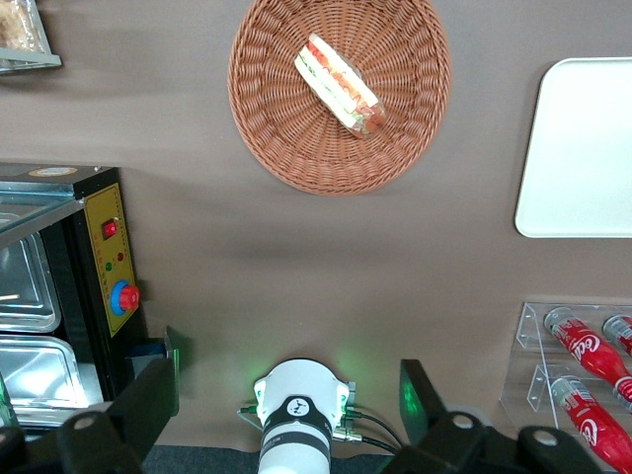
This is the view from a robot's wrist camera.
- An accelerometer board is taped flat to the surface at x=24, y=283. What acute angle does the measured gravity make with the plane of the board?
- 87 degrees
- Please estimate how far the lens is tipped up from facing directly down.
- 22 degrees
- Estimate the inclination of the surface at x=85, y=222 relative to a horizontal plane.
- 86 degrees
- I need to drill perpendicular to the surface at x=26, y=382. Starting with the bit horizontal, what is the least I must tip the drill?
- 89 degrees
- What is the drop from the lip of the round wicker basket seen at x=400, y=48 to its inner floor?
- 0.049 metres
